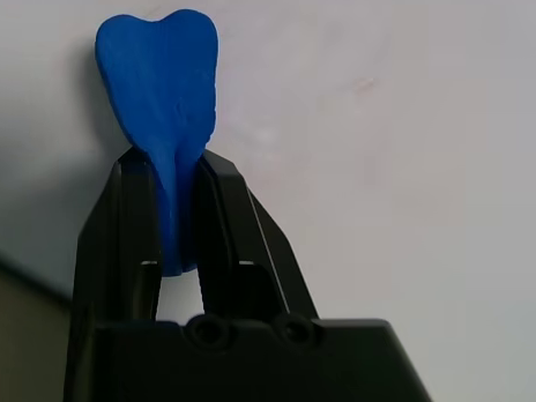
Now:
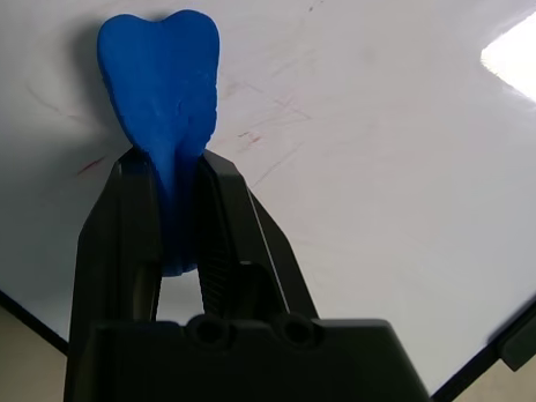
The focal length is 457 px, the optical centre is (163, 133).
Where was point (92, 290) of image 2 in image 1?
on the gripper
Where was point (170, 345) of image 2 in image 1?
on the gripper
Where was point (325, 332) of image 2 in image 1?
on the gripper
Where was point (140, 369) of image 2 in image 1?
on the gripper
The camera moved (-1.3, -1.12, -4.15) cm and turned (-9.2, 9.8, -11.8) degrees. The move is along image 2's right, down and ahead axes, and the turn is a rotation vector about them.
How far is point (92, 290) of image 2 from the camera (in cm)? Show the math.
In image 1: it moves with the camera, so can't triangulate
Depth ≈ 8.0 cm
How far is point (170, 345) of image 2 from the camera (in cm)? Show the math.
In image 1: it moves with the camera, so can't triangulate
Depth ≈ 6.3 cm
